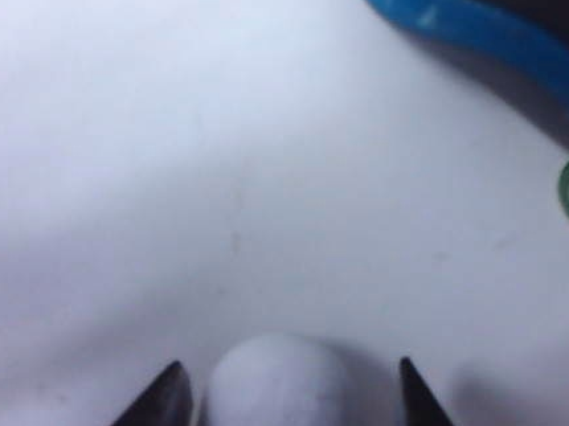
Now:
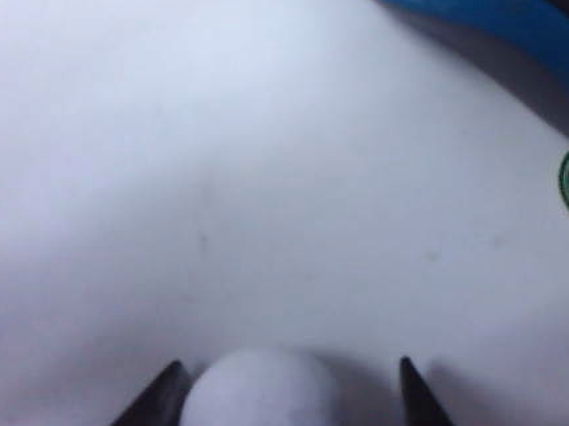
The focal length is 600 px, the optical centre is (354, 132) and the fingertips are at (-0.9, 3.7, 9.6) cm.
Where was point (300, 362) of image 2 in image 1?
[314, 350]
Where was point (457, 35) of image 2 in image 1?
[465, 56]
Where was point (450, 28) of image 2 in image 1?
[459, 50]
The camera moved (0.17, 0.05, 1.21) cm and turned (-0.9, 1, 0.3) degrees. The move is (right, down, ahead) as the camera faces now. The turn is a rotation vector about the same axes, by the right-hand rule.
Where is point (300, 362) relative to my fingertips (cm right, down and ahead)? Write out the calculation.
In image 1: (314, 350)
Lens distortion: small
Without the rotation = (314, 350) rotated by (0.9, -1, -0.3) degrees = (305, 340)
Shift in y = 340 - 362 = -22 px
Pixels from centre = 340 - 132 = 208 px
Depth = (focal length * move down - pixels from centre * move ahead) / shift = (600 * 0.05 - 208 * 1.21) / (-22) = (30 - 251.68) / (-22) = -221.68 / (-22) = 10.1 cm
Right of the camera = (x - centre x) * depth / focal length = (300 - 354) * 10.1 / 600 = -0.9 cm
Down from the camera = (y - centre y) * depth / focal length = (362 - 132) * 10.1 / 600 = 3.9 cm
Offset = (right, down, depth) - fingertips = (-0.9, 3.9, 10.1) - (-0.9, 3.7, 9.6) = (0.0, 0.2, 0.5) cm
Would closing now pinch that exact spot? yes
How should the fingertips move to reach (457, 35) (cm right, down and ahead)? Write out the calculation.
In image 1: (465, 56)
Lens distortion: small, but the parallax is too slight for a reliable depth
Depth by eye ~ 10.1 cm
Right of the camera = (x - centre x) * depth / focal length = (457 - 354) * 10.1 / 600 = 1.7 cm
Down from the camera = (y - centre y) * depth / focal length = (35 - 132) * 10.1 / 600 = -1.6 cm
Offset = (right, down, depth) - fingertips = (1.7, -1.6, 10.1) - (-0.9, 3.7, 9.6) = (2.6, -5.3, 0.5) cm
Would closing now pinch that exact spot? no
